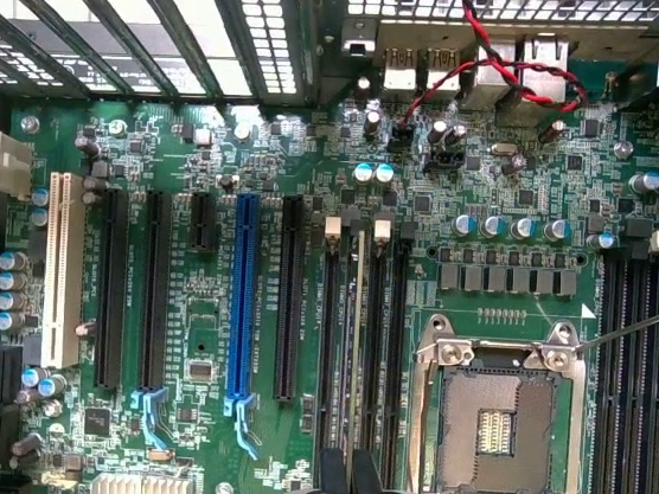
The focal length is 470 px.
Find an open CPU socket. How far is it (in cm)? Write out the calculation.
Pixel: (500, 417)
Edge pixels: (411, 416), (581, 426)
Size in pixels = √((581 - 411)² + (426 - 416)²) = 170 px
Physical size ≈ 7.6 cm
Depth = focal length · physical size / size in pixels = 470 · 7.6 / 170 = 21.0 cm
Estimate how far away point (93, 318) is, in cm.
21.6
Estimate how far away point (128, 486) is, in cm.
20.8
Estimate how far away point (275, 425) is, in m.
0.213
